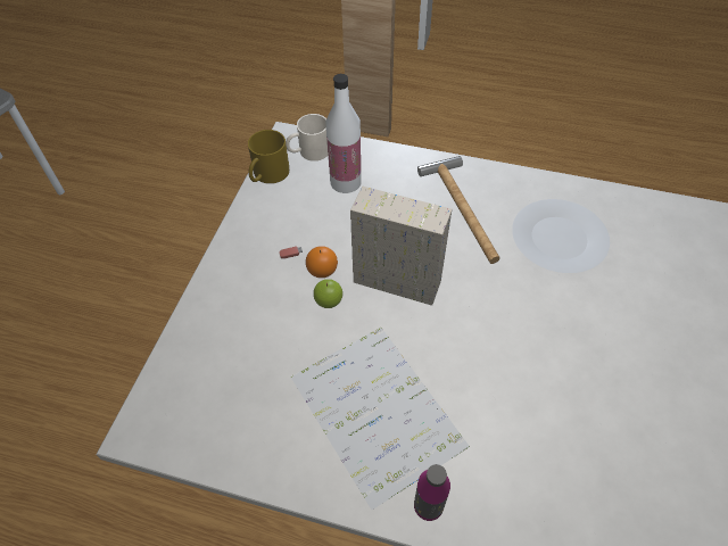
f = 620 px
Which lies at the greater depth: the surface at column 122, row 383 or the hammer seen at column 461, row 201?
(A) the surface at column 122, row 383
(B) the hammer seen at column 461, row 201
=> A
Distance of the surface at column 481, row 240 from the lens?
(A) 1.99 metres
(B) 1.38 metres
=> B
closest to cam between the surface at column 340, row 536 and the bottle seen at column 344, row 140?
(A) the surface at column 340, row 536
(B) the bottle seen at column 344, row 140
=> B
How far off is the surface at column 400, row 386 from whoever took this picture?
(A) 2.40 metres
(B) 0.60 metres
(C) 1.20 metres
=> C
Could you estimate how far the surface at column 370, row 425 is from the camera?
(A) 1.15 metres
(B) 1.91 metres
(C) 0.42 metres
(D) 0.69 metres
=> A
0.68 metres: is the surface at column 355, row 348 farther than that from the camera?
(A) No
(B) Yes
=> B
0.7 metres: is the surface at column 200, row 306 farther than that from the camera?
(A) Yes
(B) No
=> A
